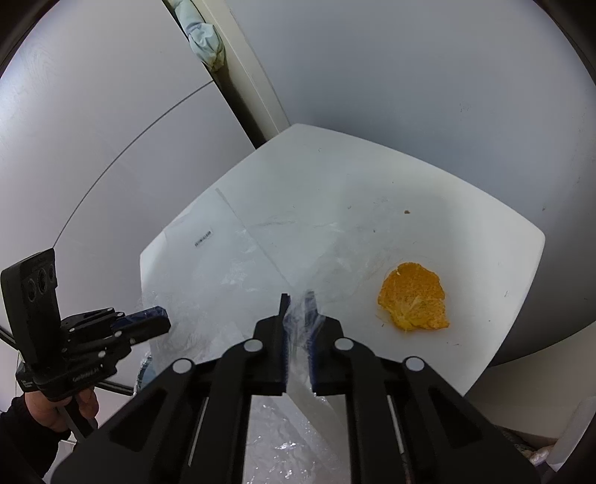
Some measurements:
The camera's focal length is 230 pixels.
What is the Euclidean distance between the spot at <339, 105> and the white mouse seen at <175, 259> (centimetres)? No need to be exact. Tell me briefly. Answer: The camera can't see the white mouse from here.
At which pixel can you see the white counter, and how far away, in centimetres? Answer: <484, 238>, 14 centimeters
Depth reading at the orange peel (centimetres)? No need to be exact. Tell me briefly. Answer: That's 13 centimeters.
